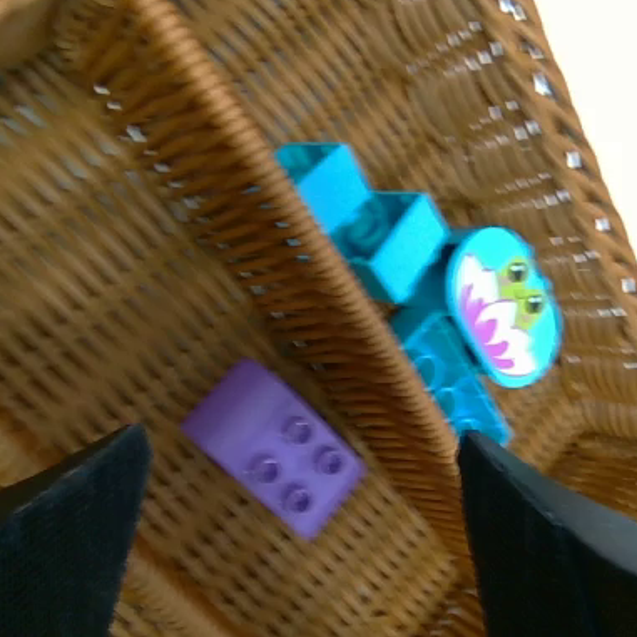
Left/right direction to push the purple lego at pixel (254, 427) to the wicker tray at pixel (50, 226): left.
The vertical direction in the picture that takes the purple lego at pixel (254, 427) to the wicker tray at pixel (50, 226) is up.
